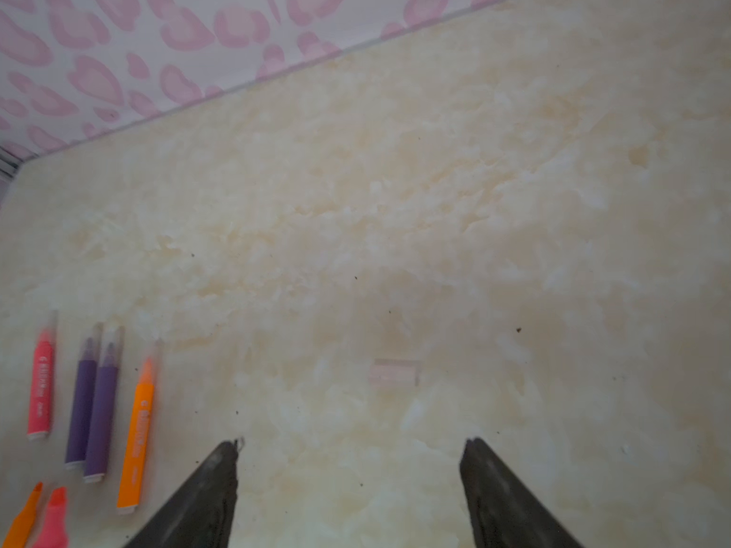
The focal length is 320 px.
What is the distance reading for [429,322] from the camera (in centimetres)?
26.3

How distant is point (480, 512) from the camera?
82 mm

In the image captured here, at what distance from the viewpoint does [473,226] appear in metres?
0.287

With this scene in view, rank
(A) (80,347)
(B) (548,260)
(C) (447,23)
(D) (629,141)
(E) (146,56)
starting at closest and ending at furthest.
(B) (548,260) → (D) (629,141) → (A) (80,347) → (C) (447,23) → (E) (146,56)

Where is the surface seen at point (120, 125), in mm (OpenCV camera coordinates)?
(-425, -241, 527)

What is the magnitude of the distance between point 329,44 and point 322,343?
0.403 meters

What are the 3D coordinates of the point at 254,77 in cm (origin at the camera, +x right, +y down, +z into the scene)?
(-17.2, -28.1, 48.0)

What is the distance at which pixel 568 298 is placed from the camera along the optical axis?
0.808ft

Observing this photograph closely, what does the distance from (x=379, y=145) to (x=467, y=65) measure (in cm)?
13.3

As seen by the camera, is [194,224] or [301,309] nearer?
[301,309]

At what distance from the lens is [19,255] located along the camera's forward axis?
0.438 m

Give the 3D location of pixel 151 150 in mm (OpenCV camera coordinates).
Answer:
(-320, -172, 456)

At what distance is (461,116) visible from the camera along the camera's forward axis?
339mm

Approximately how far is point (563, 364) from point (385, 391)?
0.127 m

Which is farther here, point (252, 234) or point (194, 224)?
point (194, 224)

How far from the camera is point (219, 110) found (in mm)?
452

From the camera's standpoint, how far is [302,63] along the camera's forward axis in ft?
1.513

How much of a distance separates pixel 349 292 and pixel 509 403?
0.148 m

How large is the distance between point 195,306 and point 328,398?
0.176 meters

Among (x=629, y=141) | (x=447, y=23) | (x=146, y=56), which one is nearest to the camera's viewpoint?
(x=629, y=141)

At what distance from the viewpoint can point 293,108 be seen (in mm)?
411

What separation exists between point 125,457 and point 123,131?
46.7cm

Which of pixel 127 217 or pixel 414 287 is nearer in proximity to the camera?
pixel 414 287
